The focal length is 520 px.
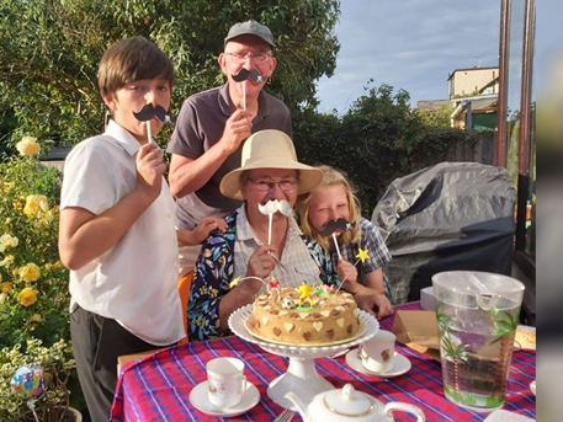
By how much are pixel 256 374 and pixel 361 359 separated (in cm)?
30

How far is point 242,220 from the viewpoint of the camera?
2078 millimetres

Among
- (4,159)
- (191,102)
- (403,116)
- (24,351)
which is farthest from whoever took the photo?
(403,116)

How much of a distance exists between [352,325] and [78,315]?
0.88m

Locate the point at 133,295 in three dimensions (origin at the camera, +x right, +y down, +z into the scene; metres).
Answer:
(-0.46, 0.26, 1.56)

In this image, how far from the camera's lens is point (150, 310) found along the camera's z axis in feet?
5.26

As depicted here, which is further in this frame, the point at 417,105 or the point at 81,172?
the point at 417,105

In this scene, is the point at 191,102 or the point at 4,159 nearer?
the point at 191,102

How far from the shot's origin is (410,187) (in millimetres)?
3649

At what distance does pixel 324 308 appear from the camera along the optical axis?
1.36 metres

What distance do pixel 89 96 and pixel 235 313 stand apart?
6.25 m

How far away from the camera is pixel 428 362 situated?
4.96 feet

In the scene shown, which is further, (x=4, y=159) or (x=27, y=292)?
(x=4, y=159)

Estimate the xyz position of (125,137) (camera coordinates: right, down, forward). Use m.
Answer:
(-0.51, -0.24, 1.65)

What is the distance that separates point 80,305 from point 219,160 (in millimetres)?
832

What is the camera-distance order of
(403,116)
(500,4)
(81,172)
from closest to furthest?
(81,172)
(500,4)
(403,116)

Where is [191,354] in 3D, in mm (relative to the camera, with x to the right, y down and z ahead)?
(-270, 433, 1533)

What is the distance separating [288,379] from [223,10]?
560 centimetres

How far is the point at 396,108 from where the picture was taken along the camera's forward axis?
8369mm

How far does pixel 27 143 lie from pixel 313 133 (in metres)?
5.21

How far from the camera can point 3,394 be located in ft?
7.41

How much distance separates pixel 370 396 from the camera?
1222 millimetres

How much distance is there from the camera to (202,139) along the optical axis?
2423mm
